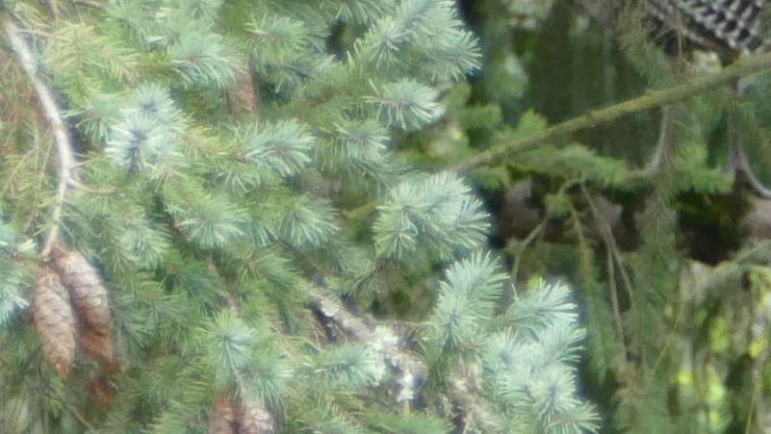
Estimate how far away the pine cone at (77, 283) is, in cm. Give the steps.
Edges: (59, 243), (106, 329)
Physical size ≈ 6.6 cm
Size in pixels = √((106 - 59)² + (329 - 243)²) = 98 px
Focal length ≈ 16850 px
Depth = focal length · physical size / size in pixels = 16850 · 6.6 / 98 = 1134.8 cm
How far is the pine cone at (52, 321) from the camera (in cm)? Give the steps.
Edges: (40, 269), (70, 372)
Physical size ≈ 7.1 cm
Size in pixels = √((70 - 40)² + (372 - 269)²) = 107 px
Depth = focal length · physical size / size in pixels = 16850 · 7.1 / 107 = 1118.1 cm
